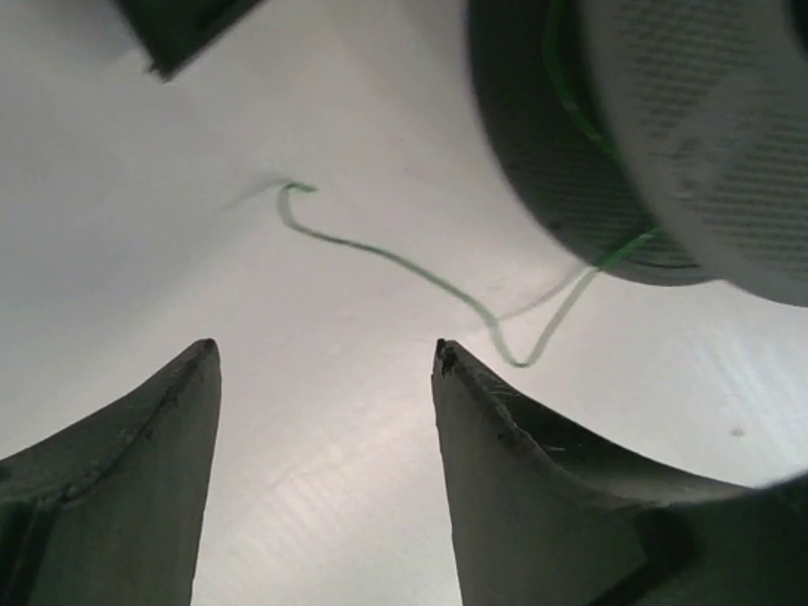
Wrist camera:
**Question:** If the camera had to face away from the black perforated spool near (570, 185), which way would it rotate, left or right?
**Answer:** Left.

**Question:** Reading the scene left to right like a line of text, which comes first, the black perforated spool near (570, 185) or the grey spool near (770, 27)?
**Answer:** The black perforated spool.

